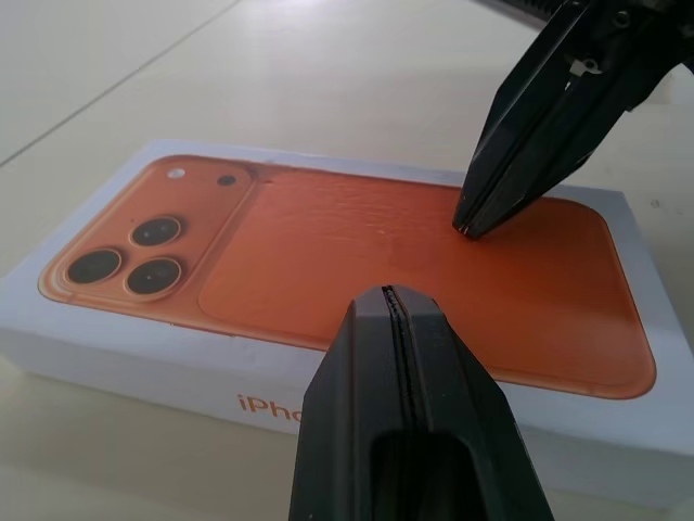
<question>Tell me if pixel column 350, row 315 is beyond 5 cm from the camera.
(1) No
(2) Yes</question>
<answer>(2)</answer>
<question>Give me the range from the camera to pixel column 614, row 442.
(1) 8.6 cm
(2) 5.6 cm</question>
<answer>(1)</answer>
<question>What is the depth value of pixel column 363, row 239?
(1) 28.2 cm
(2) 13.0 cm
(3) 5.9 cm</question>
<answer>(2)</answer>
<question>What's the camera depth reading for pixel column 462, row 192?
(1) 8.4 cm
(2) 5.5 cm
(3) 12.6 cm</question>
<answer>(3)</answer>
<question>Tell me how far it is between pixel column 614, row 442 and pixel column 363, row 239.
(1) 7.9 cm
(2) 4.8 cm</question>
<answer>(1)</answer>
